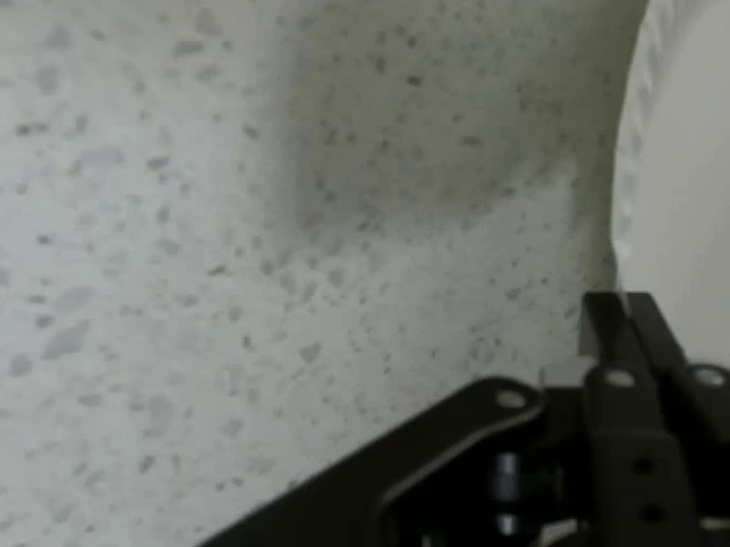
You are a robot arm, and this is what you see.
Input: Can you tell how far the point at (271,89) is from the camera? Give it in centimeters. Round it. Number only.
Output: 12
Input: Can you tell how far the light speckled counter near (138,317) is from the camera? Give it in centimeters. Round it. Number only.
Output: 12
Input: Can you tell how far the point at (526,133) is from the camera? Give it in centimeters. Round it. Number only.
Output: 16
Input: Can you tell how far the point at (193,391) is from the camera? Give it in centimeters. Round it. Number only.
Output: 13
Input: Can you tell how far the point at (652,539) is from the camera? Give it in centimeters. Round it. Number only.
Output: 8
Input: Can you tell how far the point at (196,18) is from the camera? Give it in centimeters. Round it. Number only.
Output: 11
